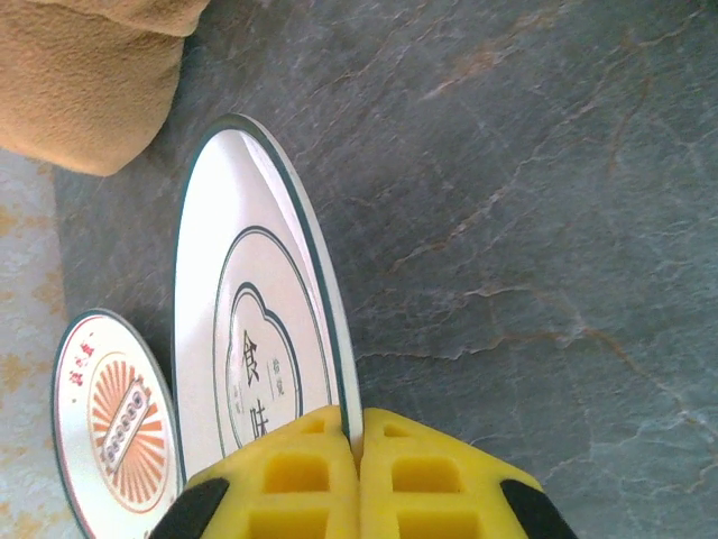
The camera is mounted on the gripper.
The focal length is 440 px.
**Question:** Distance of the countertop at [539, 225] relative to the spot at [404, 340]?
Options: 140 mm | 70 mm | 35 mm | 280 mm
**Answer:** 70 mm

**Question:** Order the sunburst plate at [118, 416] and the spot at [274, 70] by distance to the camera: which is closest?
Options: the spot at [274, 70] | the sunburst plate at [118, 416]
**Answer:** the spot at [274, 70]

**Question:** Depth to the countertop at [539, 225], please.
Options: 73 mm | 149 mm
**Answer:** 149 mm

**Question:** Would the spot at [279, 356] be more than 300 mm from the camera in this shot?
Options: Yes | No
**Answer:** No

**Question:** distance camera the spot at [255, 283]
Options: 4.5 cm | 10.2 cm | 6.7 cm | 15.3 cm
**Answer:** 15.3 cm

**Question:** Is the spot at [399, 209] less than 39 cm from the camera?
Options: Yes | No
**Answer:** Yes

